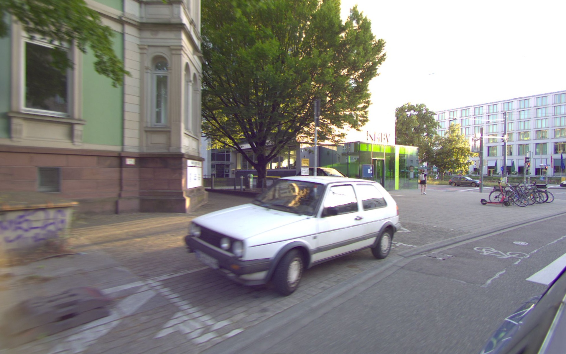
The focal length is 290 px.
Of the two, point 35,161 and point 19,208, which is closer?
point 19,208

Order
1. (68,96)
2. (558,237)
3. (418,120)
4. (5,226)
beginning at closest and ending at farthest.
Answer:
(5,226) < (558,237) < (68,96) < (418,120)

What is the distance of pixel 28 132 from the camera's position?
730cm

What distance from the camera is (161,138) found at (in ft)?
30.4

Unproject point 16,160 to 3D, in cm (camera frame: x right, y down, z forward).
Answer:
(-635, -29, 706)

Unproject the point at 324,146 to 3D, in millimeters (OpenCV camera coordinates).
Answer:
(4232, -2431, 27140)

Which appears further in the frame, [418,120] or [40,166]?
[418,120]

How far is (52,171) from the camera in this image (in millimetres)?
7672

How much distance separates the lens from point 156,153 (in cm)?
908

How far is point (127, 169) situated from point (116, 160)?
39cm

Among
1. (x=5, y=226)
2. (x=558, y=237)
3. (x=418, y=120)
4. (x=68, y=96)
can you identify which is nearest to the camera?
(x=5, y=226)

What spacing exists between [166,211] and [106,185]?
1814mm

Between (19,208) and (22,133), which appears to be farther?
(22,133)

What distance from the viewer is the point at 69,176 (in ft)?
25.7

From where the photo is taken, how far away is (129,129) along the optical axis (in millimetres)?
8983

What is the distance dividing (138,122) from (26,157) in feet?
9.55

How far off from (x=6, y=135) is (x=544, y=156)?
99.5 meters

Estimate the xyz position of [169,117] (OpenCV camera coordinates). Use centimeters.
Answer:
(-347, -171, 922)

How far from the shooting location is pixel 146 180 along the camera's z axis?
9123mm

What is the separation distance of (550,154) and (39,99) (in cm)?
10486

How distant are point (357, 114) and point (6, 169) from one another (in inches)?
579

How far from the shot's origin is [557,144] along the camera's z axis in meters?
76.6

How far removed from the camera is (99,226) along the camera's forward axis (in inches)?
268
